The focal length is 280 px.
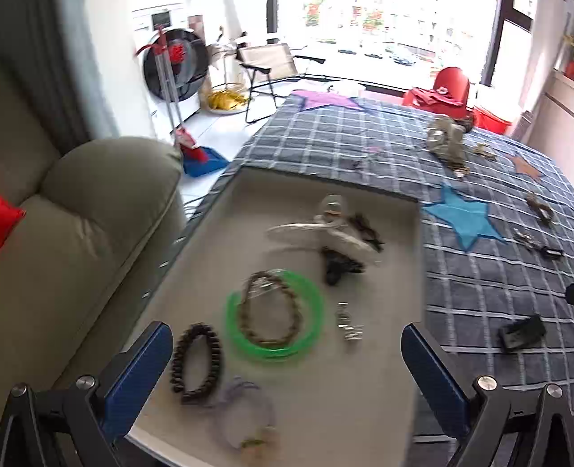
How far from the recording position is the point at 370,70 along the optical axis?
6.216ft

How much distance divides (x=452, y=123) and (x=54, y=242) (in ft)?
2.473

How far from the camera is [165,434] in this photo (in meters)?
0.147

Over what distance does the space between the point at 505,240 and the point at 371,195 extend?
0.668 ft

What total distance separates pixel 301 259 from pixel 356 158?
211 mm

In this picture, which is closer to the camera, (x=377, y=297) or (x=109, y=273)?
(x=377, y=297)

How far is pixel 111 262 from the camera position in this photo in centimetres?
42.4

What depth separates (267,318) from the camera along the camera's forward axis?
0.215 m

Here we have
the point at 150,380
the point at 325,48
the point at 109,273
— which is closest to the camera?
the point at 150,380

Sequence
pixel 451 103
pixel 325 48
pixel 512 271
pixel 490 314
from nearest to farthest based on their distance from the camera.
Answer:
1. pixel 490 314
2. pixel 512 271
3. pixel 451 103
4. pixel 325 48

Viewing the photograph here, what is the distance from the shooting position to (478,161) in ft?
1.379

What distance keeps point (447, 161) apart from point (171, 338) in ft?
1.532

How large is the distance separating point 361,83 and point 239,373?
2272 mm

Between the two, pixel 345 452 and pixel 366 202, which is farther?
pixel 366 202

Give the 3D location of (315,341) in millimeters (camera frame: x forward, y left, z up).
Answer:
(204, -22, -84)

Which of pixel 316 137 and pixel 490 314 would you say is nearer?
pixel 490 314

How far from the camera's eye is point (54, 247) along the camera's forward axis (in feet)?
1.246

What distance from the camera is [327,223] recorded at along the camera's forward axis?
0.846ft

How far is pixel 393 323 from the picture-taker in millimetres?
214

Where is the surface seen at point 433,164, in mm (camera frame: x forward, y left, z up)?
(394, -236, 113)

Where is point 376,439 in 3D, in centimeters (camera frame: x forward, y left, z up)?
(14.9, -6.4, -14.4)

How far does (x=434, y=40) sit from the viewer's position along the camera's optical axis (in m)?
1.533

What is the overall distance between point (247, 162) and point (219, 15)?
1936 mm
